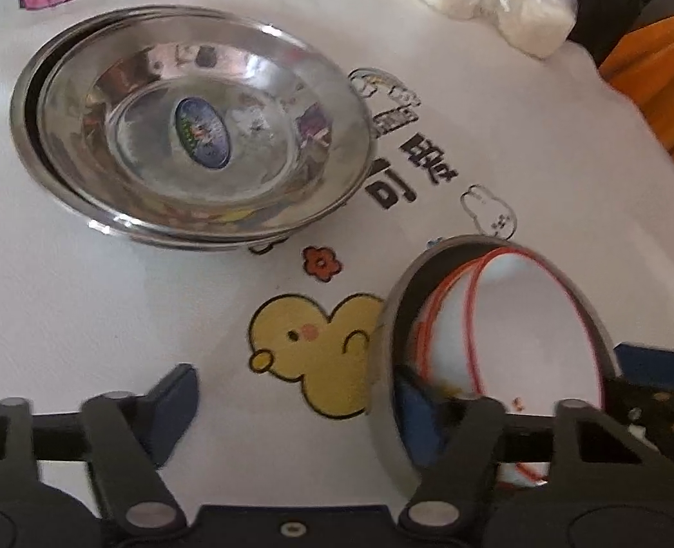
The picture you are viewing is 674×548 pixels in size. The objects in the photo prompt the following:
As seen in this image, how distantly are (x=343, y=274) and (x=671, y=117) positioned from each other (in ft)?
2.69

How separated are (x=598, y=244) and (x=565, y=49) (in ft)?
1.18

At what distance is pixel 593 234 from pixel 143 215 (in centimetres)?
30.9

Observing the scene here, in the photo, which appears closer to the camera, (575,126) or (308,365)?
(308,365)

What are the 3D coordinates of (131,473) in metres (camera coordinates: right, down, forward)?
(-0.032, 0.032, 0.067)

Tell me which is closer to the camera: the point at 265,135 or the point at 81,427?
the point at 81,427

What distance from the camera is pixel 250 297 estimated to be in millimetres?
196

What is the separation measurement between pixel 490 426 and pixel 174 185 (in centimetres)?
16.2

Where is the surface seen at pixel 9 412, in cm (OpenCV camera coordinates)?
(-6.5, 2.9, 7.8)

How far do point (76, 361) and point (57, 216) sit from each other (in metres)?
0.07

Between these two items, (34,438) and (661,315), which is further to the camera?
(661,315)

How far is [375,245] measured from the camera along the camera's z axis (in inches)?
9.29

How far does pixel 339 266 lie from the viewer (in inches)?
8.71

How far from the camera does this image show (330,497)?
0.17 meters

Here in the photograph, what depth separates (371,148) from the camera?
216 mm

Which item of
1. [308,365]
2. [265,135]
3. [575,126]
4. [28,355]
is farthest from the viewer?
[575,126]

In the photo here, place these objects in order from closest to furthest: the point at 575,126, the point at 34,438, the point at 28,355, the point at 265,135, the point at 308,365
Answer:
the point at 34,438, the point at 28,355, the point at 308,365, the point at 265,135, the point at 575,126

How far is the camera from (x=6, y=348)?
0.14 metres

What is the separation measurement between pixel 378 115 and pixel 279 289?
149 mm

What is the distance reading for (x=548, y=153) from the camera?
1.182ft

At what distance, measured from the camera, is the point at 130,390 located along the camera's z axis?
0.16 meters

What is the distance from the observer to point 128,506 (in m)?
0.06

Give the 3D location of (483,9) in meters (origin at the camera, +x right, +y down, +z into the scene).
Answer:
(0.164, -0.280, 0.447)
